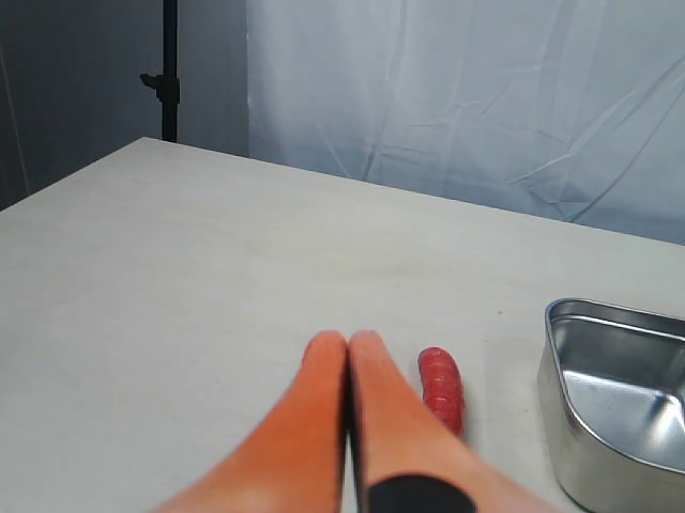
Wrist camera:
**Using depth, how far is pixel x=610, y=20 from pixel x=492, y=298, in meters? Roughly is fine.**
0.36

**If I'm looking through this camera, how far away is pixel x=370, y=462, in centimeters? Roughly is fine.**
7

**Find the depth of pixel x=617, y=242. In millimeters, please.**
637

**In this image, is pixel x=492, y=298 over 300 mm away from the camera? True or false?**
true

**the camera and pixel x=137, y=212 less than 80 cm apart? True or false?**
true

